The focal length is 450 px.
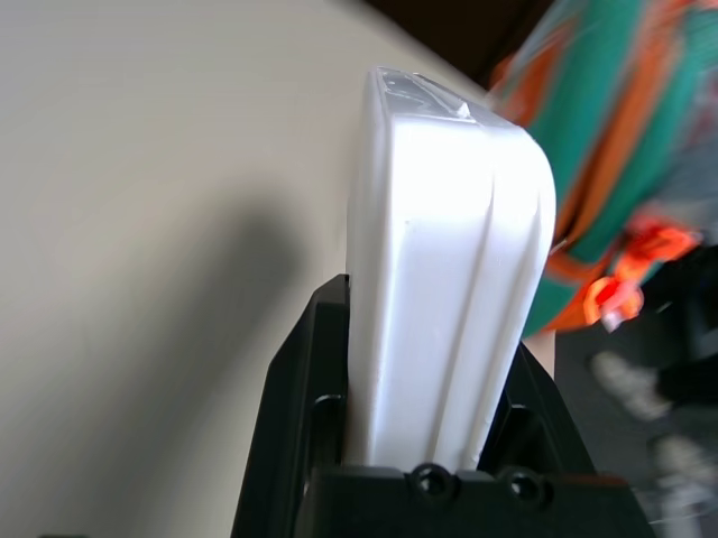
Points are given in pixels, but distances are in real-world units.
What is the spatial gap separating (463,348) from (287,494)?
1.41 inches

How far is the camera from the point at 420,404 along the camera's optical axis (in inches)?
3.07

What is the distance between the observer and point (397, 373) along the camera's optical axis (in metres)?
0.075

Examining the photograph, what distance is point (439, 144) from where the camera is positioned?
0.068m

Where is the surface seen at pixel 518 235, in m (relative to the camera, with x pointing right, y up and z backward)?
(0.024, 0.005, -0.068)

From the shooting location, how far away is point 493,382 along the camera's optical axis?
7.8 cm

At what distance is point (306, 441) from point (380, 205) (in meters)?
0.040

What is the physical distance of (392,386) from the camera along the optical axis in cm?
7.6

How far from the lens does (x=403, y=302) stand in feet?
0.229

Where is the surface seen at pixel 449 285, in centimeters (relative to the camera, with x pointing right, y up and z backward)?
(1.4, -0.2, -6.9)

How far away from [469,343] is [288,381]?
0.035 metres

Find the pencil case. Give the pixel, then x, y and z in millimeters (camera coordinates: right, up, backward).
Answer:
(448, 257), at (14, 2, -67)

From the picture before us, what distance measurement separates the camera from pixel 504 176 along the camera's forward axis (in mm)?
67

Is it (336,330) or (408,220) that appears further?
(336,330)

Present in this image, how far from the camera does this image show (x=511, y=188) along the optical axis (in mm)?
67

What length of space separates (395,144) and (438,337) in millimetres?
32

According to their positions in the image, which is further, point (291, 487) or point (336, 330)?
point (336, 330)
